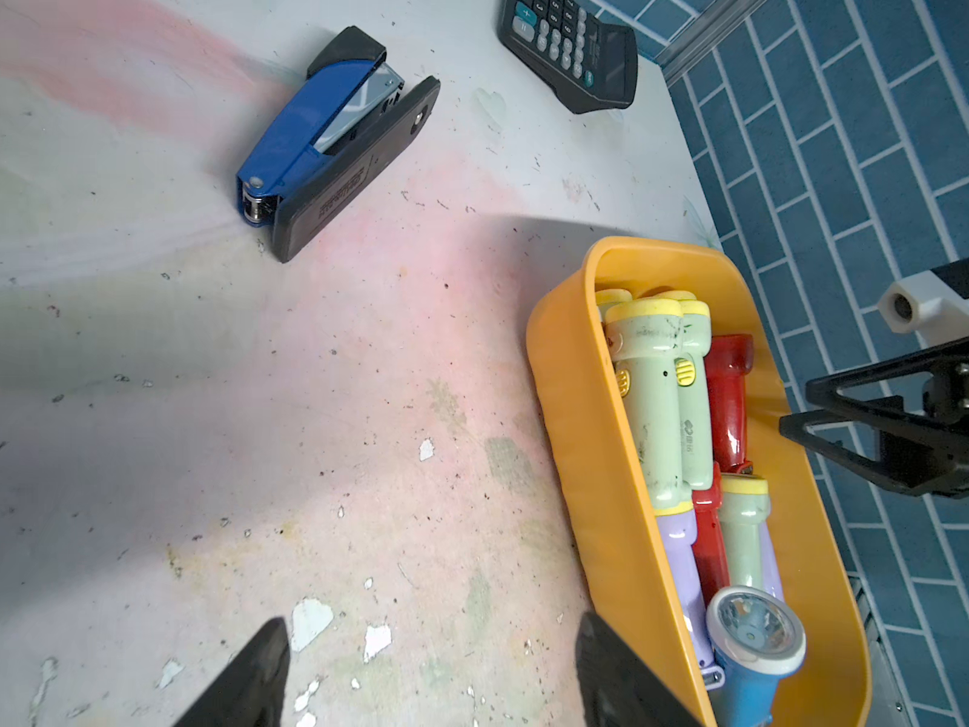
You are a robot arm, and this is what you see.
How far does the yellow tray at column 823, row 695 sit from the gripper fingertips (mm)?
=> About 420 mm.
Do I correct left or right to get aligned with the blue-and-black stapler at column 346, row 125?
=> Left.
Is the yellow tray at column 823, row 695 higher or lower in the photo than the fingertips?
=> Lower.
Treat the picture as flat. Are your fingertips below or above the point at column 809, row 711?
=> Above.
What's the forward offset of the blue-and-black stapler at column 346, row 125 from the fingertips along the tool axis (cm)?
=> About 20.1 cm.
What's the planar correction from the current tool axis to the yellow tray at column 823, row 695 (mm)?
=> Right: 309 mm, down: 258 mm.
